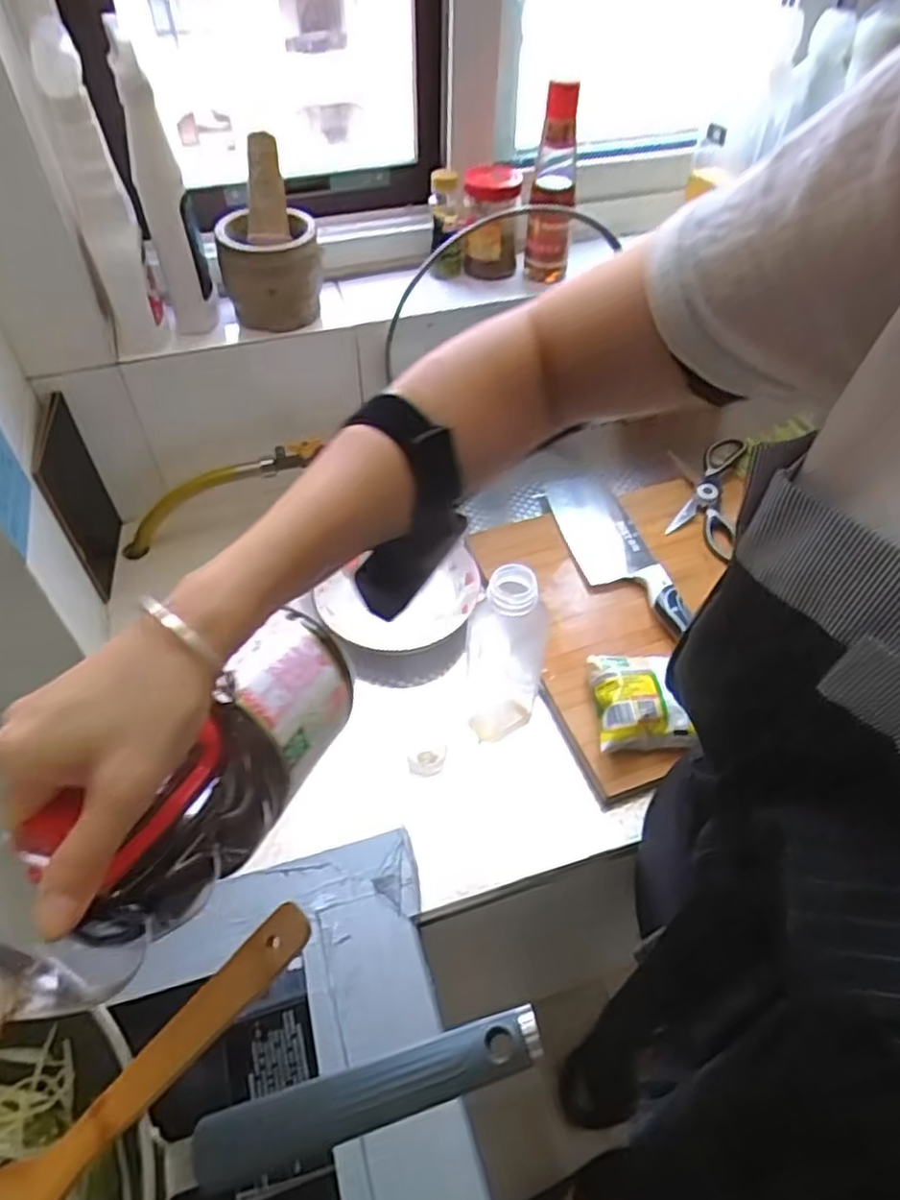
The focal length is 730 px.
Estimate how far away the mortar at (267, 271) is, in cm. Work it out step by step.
Opposite edges: (289, 208), (289, 332)
Physical size ≈ 12.8 cm
Apparent size = 332 - 208 = 124 px
Distance = focal length · physical size / apparent size = 730 · 12.8 / 124 = 75.4 cm
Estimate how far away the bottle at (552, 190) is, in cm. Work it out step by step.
Opposite edges: (564, 81), (543, 283)
Physical size ≈ 22.0 cm
Apparent size = √((564 - 543)² + (283 - 81)²) = 203 px
Distance = focal length · physical size / apparent size = 730 · 22.0 / 203 = 79.1 cm
